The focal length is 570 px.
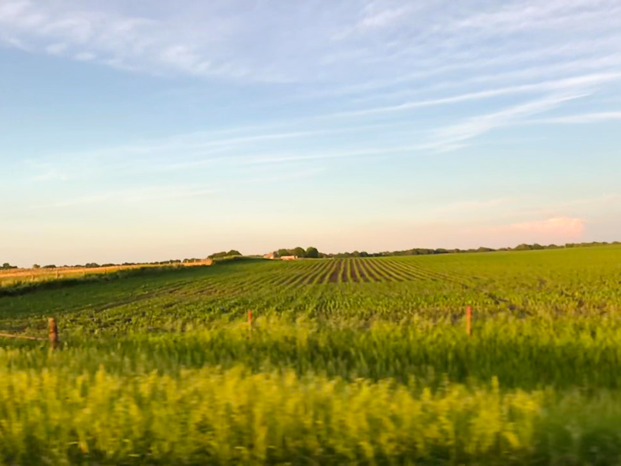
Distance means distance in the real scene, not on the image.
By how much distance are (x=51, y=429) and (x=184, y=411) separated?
155cm

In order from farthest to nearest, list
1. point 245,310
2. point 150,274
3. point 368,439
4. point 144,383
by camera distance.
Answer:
1. point 150,274
2. point 245,310
3. point 144,383
4. point 368,439

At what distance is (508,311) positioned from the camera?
22.1 meters

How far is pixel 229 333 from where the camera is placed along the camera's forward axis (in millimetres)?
13439

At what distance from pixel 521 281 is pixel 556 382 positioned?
39.6 metres

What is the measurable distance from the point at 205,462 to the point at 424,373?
5353 mm

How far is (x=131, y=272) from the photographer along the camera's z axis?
68.4 metres

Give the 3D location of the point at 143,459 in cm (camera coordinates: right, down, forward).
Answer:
(-171, 233, 579)

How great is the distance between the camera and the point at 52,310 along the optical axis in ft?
104

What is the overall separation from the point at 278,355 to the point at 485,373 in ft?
13.3

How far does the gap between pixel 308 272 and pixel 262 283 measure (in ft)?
79.1

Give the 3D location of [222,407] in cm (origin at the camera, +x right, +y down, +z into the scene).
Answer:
(-95, 188, 614)

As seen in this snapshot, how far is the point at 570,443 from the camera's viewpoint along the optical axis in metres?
5.73

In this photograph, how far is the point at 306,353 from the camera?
11958mm

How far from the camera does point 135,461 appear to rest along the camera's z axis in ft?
18.9

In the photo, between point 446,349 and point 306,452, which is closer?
point 306,452

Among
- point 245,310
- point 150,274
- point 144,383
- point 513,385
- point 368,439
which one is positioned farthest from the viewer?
point 150,274

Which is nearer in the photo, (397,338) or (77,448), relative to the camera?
(77,448)

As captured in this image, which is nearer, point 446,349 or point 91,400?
point 91,400

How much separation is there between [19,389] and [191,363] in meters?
4.51

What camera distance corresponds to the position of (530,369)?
10.6 meters

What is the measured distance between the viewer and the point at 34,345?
12723 mm

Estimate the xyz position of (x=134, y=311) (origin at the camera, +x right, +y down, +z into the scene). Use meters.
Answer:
(-9.44, 4.23, 30.25)
